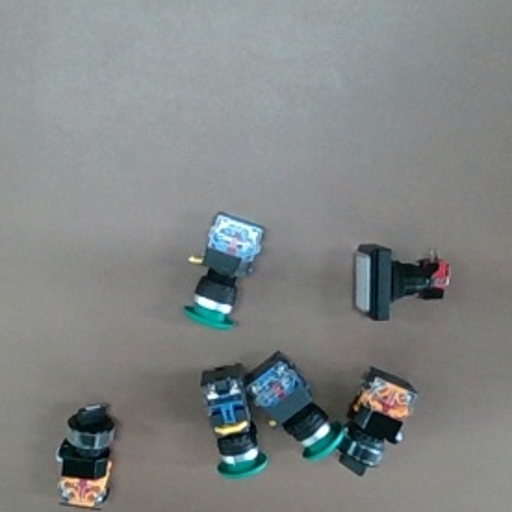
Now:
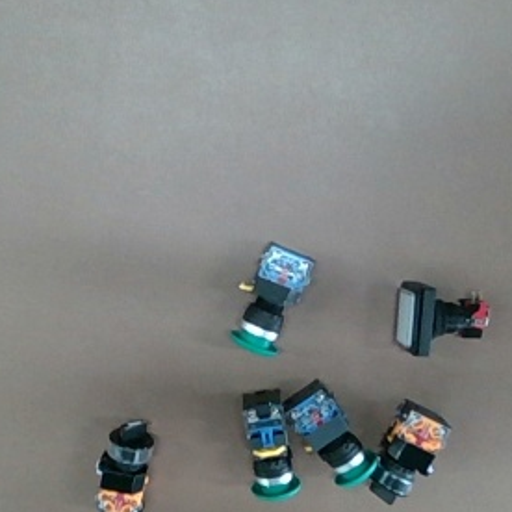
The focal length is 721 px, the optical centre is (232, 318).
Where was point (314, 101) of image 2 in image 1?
[254, 62]
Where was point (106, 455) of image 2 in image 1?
[66, 441]
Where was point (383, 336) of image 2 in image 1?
[342, 302]
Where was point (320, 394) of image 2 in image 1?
[279, 366]
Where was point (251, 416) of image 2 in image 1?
[210, 393]
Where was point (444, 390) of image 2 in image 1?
[409, 354]
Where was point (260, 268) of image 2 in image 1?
[209, 239]
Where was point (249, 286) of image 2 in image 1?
[199, 259]
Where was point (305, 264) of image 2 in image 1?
[254, 232]
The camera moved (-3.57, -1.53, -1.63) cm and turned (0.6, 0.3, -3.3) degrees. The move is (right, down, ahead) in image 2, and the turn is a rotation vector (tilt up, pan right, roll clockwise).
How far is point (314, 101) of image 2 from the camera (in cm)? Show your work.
Same point in image 1: (254, 62)
Lens distortion: small
With the camera's turn undone = (254, 62) rotated by (-0.6, -0.3, 3.3) degrees = (265, 72)
Shift in x = 265 − 314 = -49 px
Pixels from centre = 265 − 232 = 33 px
Depth = (focal length × move right − pixels from centre × move ahead) / shift = (721 × (-3.57) − 33 × (-1.63)) / (-49) = (-2573.97 − (-53.79)) / (-49) = -2520.18 / (-49) = 51.4 cm
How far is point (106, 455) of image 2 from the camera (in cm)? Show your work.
Same point in image 1: (66, 441)
Lens distortion: small
With the camera's turn undone = (66, 441) rotated by (-0.6, -0.3, 3.3) degrees = (55, 439)
Shift in x = 55 − 106 = -51 px
Pixels from centre = 55 − 232 = -177 px
Depth = (focal length × move right − pixels from centre × move ahead) / shift = (721 × (-3.57) − (-177) × (-1.63)) / (-51) = (-2573.97 − 288.51) / (-51) = -2862.48 / (-51) = 56.1 cm
